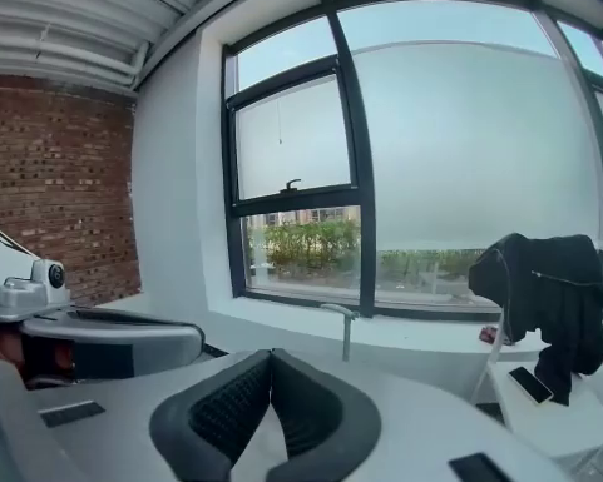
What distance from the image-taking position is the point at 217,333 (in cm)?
111.1

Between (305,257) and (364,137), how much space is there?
795 mm

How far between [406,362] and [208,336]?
122.9 cm

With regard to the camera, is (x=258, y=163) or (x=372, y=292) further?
(x=258, y=163)

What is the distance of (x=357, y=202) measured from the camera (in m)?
1.020

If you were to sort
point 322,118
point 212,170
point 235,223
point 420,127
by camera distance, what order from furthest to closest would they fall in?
1. point 235,223
2. point 212,170
3. point 322,118
4. point 420,127

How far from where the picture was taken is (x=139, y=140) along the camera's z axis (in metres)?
1.369

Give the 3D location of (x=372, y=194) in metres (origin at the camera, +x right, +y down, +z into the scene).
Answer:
(0.365, -0.236, 0.946)

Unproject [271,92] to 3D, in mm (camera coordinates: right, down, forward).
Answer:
(-177, -1044, 1133)

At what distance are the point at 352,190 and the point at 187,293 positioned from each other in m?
1.306

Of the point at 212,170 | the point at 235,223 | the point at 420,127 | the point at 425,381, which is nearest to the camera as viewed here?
the point at 425,381

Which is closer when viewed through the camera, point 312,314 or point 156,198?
point 312,314

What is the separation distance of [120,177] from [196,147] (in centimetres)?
115.9

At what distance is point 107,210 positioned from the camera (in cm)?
124.3

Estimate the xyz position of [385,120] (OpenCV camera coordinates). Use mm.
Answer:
(484, -672, 954)

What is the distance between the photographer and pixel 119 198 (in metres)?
1.360

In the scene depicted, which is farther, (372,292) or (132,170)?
(132,170)

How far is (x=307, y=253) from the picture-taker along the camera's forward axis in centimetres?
125.4

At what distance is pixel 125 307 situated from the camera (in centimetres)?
134.8

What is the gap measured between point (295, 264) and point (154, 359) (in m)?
1.225

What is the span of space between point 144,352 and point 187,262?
129.9cm

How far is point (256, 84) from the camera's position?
1.143 meters

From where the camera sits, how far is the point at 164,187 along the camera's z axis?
1212 millimetres
